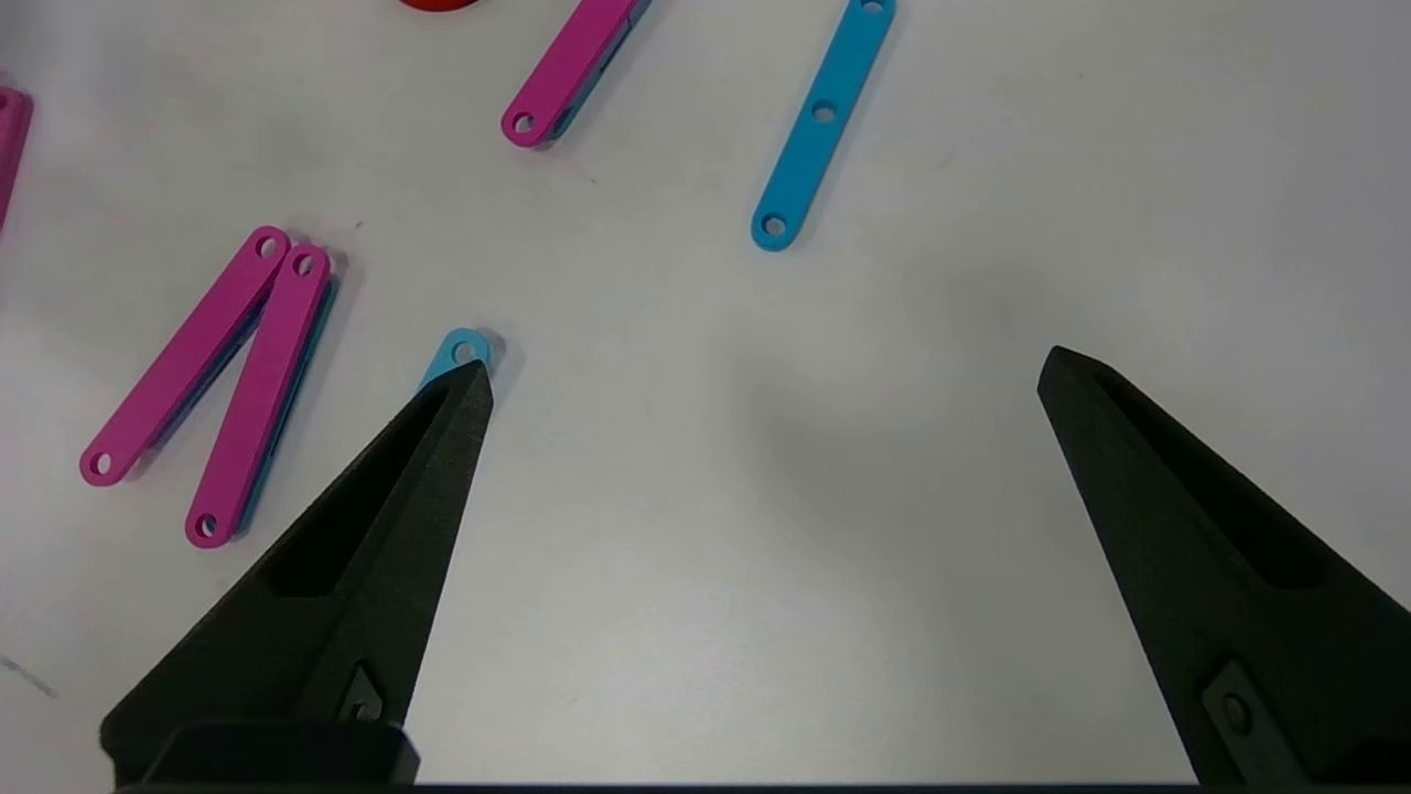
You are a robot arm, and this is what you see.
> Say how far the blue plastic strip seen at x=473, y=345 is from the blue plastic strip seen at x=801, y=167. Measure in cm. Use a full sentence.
The actual distance between the blue plastic strip seen at x=473, y=345 and the blue plastic strip seen at x=801, y=167 is close to 15 cm.
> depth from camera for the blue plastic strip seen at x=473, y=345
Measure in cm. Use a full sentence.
The z-distance from the camera to the blue plastic strip seen at x=473, y=345 is 28 cm.
